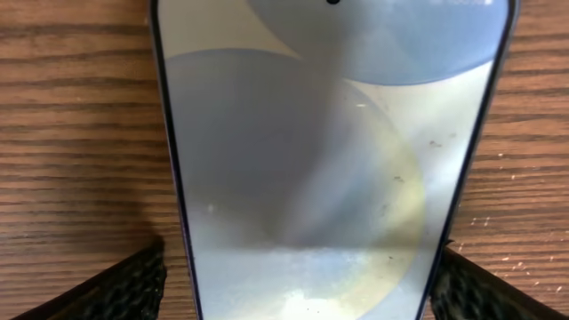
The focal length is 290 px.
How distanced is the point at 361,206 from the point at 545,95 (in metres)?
0.055

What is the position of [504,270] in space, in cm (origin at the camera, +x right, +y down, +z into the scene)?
(7.6, 3.8, 9.9)

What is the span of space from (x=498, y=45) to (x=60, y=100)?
0.347 feet

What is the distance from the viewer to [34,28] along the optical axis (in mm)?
67

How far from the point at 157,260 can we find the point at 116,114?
1.82 inches

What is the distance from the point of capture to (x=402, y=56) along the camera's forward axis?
2.44 inches

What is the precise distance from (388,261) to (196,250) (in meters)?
0.057

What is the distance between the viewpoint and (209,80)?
0.064 meters

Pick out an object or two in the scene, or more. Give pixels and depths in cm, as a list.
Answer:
- phone (329,178): 7.4 cm

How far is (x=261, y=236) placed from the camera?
82mm

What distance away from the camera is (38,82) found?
72 millimetres

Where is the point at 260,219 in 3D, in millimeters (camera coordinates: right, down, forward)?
(-7, 16, 79)

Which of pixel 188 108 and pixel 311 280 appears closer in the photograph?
pixel 188 108

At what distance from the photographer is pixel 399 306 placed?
0.095m

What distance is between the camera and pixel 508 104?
2.95 inches

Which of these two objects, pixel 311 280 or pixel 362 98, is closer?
pixel 362 98

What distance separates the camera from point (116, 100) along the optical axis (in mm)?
74
